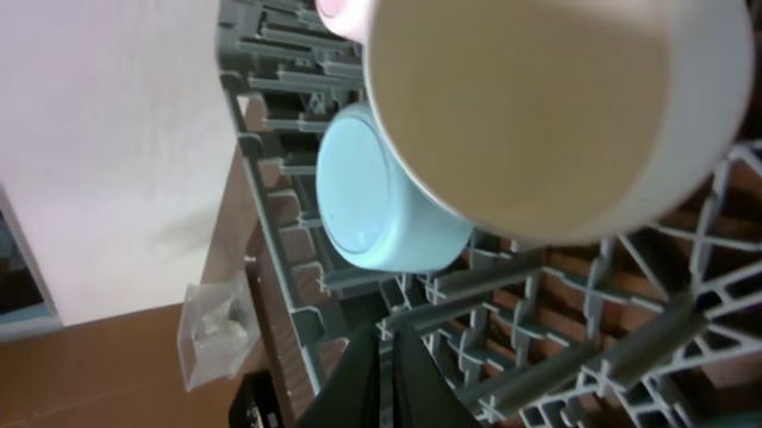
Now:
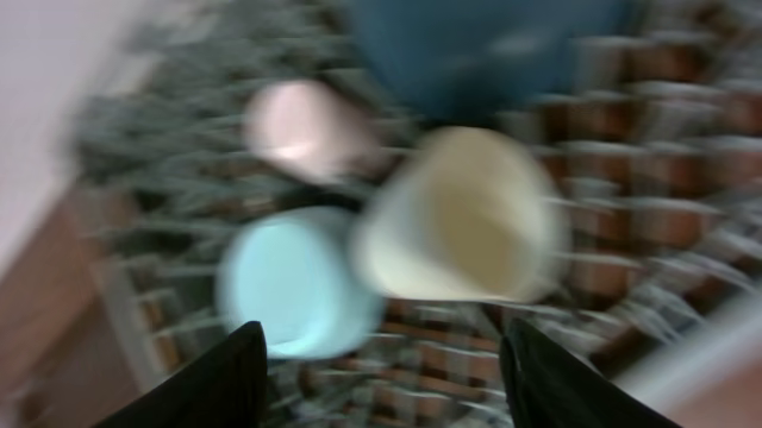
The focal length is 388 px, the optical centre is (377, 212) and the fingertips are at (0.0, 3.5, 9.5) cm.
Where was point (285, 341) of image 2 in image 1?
[359, 252]
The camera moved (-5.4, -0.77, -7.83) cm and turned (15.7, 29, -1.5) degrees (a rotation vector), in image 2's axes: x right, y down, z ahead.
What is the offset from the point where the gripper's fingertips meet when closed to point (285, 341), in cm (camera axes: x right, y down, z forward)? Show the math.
Match in image 1: (359, 252)
Lens distortion: small
With the camera's turn undone = (359, 252) rotated by (-15.7, -29, 1.5) degrees = (122, 383)
Parallax in x = 122 − 285 = -163 px
Pixels from centre = 122 − 377 = -255 px
Depth = (focal length × move right − pixels from centre × move ahead) ÷ parallax = (388 × (-5.4) − (-255) × (-7.83)) ÷ (-163) = (-2095.2 − 1996.65) ÷ (-163) = -4091.85 ÷ (-163) = 25.1 cm
Right of the camera = (x − centre x) × depth ÷ focal length = (285 − 377) × 25.1 ÷ 388 = -6.0 cm
Down from the camera = (y − centre y) × depth ÷ focal length = (341 − 212) × 25.1 ÷ 388 = 8.3 cm
From the fingertips = (right, down, depth) − fingertips = (-6.0, 8.3, 25.1) − (0.0, 3.5, 9.5) = (-6.0, 4.8, 15.6) cm
Would the fingertips close on that exact spot? no
